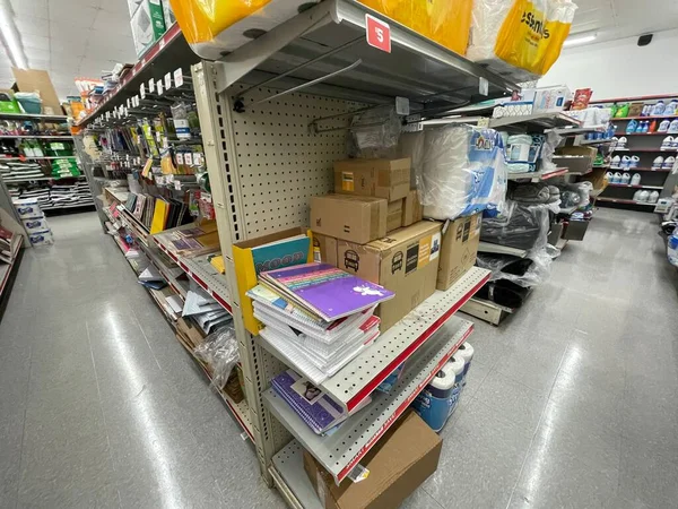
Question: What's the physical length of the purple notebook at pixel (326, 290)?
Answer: Around 11.4 inches

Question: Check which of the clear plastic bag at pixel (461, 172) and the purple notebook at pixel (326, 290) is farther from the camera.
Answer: The clear plastic bag

